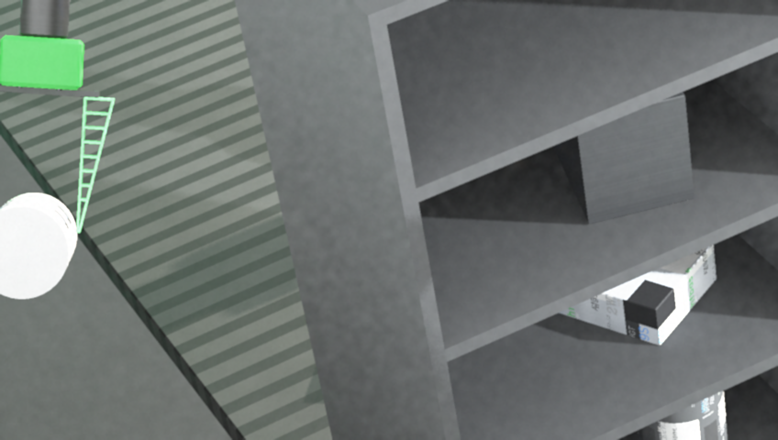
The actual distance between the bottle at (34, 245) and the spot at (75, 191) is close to 0.5m.
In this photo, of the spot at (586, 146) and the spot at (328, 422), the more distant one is the spot at (328, 422).
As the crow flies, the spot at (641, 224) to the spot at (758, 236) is 0.2m.
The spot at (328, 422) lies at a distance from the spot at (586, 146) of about 0.5m.
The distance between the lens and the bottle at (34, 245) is 1.9m.
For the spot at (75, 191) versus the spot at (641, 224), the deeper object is the spot at (75, 191).
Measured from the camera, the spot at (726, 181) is 1.8m away.
